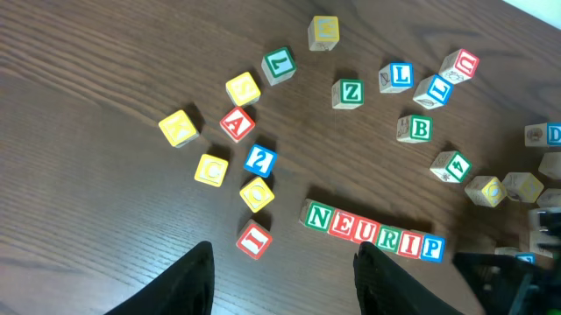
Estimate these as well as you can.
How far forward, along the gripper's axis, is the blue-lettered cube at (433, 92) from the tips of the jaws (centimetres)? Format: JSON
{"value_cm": 28.8}

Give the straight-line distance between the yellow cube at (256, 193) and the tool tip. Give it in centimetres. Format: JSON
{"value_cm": 22.6}

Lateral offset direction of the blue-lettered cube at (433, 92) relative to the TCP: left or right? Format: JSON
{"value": "right"}

